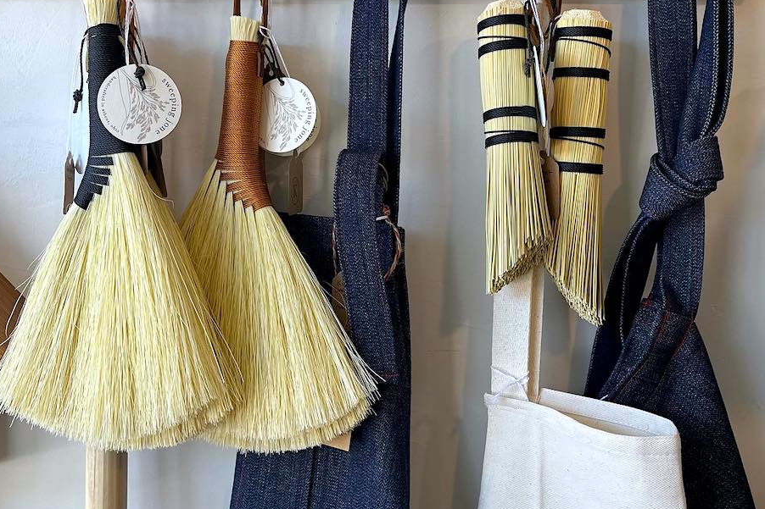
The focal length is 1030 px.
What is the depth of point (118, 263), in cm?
60.9
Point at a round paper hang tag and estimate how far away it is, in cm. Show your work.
Location: (139, 104)
Edges: (99, 91), (180, 117)
Size in the image = sqrt((180 - 99)^2 + (117 - 91)^2) = 85 px
Actual size ≈ 5.2 cm
Depth = focal length * actual size / size in the image = 1030 * 5.2 / 85 = 63.0 cm
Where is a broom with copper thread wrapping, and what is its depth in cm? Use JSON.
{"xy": [266, 282], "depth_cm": 62.8}
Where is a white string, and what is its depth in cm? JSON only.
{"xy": [127, 9], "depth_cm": 64.4}
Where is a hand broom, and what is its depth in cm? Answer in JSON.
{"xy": [116, 291], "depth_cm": 60.7}
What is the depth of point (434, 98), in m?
0.702
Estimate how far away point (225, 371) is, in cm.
61.6
